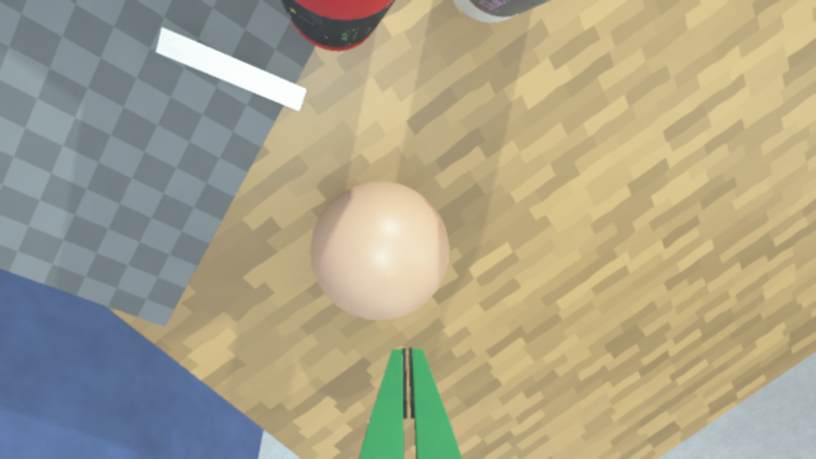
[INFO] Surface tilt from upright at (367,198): 22°
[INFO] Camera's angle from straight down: 22°
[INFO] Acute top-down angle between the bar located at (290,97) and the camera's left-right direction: 23°
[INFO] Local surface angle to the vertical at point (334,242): 39°
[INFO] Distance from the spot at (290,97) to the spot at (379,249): 9 cm
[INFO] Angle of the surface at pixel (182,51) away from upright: 90°
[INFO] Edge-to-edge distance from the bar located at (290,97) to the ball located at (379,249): 4 cm
